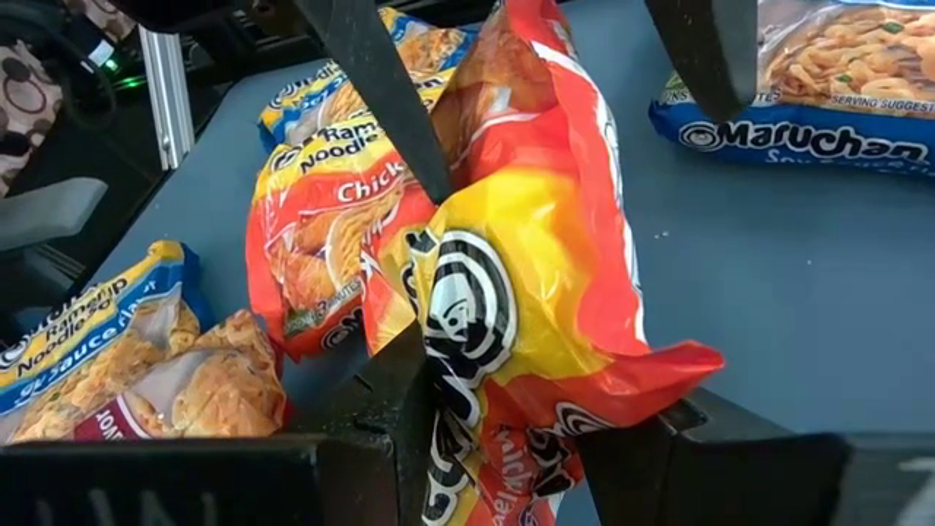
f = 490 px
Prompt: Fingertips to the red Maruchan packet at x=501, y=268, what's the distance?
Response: Close to 1.6 inches.

